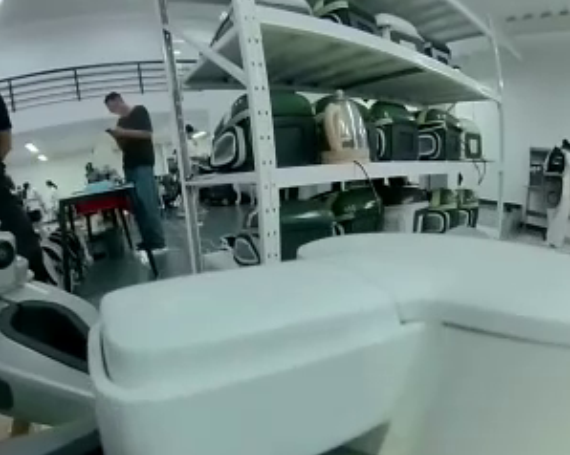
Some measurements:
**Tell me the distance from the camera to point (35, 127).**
4.60 m.

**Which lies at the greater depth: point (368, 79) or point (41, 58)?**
Point (41, 58).

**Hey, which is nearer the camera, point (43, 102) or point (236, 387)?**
Point (236, 387).

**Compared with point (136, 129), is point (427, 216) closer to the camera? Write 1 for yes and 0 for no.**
1

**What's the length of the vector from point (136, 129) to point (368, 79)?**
2.15 m.

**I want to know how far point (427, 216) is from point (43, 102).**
6.97 m.

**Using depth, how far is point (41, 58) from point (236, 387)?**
7.31 m.

